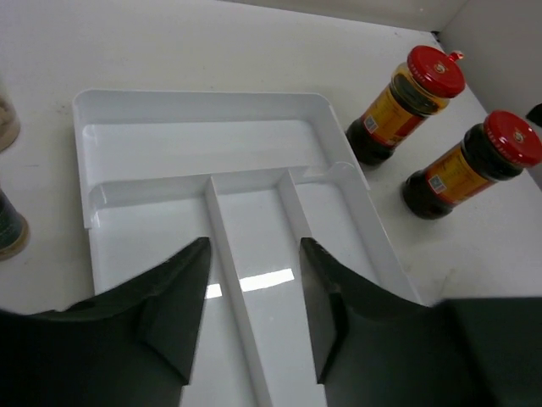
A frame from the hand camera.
The gripper's remaining advance to be level with the condiment bottle seen at (13, 226) is 6 cm.
Measured against the claw, the condiment bottle seen at (13, 226) lies left.
From the fingertips, the nearer of the jar seen at (501, 146) and the white divided tray seen at (252, 171) is the white divided tray.
